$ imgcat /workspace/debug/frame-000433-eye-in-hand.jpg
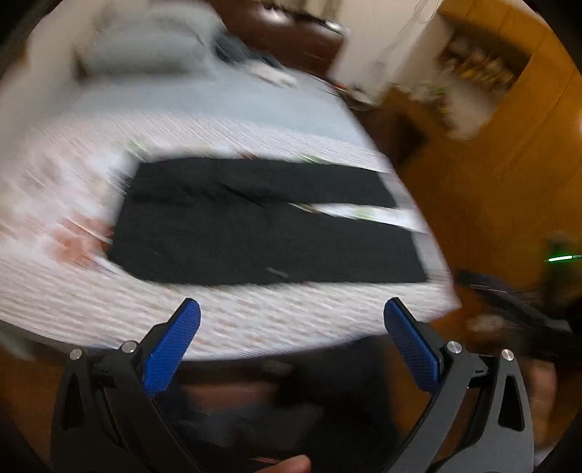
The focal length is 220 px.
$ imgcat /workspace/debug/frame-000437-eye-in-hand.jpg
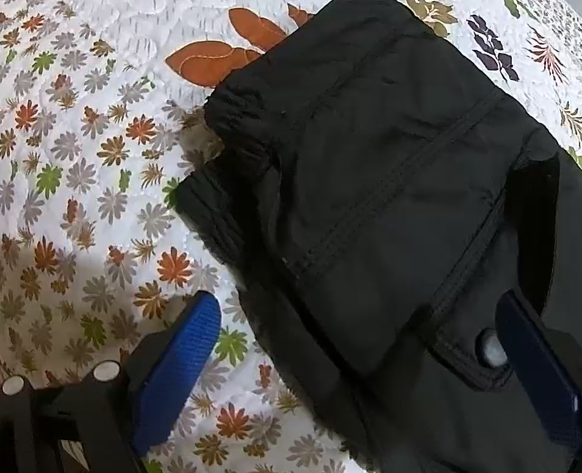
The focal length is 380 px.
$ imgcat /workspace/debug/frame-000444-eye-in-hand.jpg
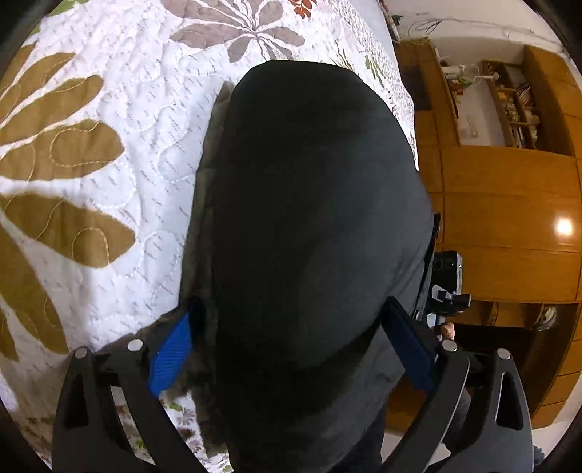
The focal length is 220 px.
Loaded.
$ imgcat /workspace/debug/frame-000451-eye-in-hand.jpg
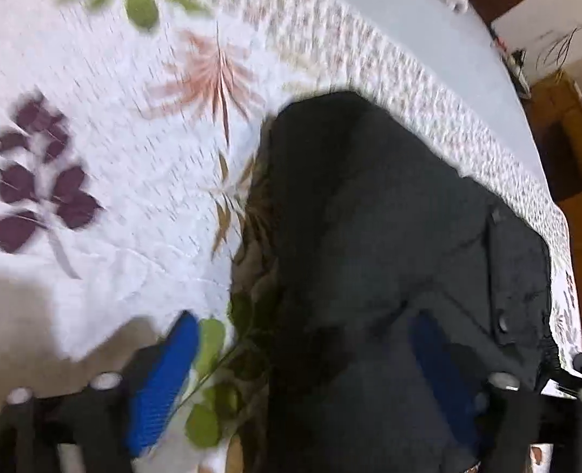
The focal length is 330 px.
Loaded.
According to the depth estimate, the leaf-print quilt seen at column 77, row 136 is 14 cm from the camera.
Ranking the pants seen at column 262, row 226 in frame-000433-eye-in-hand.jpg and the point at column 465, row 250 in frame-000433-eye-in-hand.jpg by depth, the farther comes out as the point at column 465, row 250 in frame-000433-eye-in-hand.jpg.
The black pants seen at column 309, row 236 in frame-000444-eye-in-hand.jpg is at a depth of 9 cm.
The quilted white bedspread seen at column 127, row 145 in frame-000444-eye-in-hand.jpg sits 7 cm from the camera.
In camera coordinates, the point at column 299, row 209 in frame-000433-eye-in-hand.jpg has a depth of 61 cm.
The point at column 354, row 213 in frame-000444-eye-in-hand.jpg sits 9 cm from the camera.
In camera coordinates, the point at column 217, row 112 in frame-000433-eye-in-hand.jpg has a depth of 79 cm.
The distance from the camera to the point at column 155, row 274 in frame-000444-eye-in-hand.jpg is 9 cm.
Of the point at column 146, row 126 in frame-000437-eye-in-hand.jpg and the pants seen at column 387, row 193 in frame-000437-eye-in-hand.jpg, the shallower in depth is the pants seen at column 387, row 193 in frame-000437-eye-in-hand.jpg.
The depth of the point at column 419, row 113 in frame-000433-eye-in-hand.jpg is 163 cm.
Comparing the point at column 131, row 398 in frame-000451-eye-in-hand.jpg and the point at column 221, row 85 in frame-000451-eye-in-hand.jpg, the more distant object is the point at column 221, row 85 in frame-000451-eye-in-hand.jpg.
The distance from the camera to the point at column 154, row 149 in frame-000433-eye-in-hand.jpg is 57 cm.
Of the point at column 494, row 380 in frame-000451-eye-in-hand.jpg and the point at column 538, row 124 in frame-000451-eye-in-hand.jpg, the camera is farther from the point at column 538, row 124 in frame-000451-eye-in-hand.jpg.
